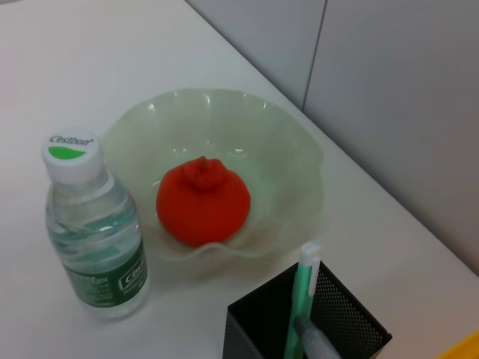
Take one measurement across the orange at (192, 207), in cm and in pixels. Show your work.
True span ≈ 8.3 cm
Edges: (161, 223), (243, 182)
Span in the image = √((243 − 161)² + (223 − 182)²) = 92 px
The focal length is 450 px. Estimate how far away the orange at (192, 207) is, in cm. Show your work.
Depth = focal length × true span ÷ span in the image = 450 × 8.3 ÷ 92 = 40.6 cm
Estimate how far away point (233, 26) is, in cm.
64.5
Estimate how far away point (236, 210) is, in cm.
40.8
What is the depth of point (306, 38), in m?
0.520
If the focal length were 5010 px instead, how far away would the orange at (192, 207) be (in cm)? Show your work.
Depth = focal length × true span ÷ span in the image = 5010 × 8.3 ÷ 92 = 452.0 cm
